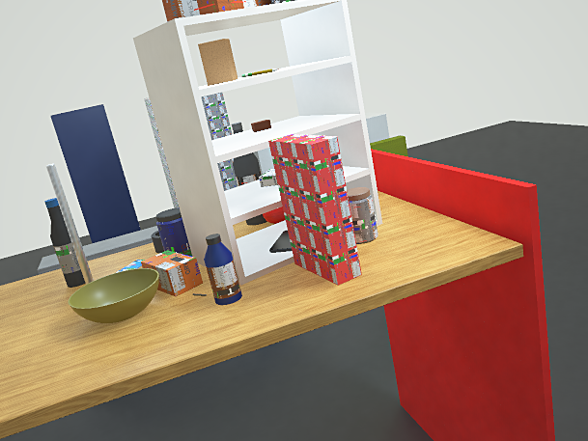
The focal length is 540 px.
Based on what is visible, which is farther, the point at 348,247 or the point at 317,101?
the point at 317,101

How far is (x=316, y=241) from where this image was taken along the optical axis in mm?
1120

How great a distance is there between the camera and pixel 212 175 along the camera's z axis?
1.130 meters

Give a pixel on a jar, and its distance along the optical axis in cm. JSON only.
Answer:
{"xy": [173, 232], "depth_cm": 139.0}

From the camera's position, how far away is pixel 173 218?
138.5 centimetres

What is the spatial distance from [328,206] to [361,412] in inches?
52.20

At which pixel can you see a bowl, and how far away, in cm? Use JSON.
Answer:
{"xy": [116, 292], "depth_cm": 124.2}

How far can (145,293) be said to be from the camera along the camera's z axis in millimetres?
1115

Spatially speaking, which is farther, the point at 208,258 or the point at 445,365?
the point at 445,365

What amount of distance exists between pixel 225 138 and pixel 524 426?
1.021m

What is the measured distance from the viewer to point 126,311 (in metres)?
1.099

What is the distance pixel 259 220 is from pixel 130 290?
488 millimetres

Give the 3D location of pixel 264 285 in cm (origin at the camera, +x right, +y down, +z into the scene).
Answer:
(-6.5, 14.0, 117.5)

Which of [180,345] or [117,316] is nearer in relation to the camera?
[180,345]

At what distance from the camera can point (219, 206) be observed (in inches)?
45.49

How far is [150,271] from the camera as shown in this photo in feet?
4.033

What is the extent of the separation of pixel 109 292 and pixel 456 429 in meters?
1.140

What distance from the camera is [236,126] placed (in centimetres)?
155.8

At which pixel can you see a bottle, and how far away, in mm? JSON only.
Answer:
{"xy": [221, 271], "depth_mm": 1095}

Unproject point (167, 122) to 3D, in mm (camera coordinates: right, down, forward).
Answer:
(-290, -226, 1249)
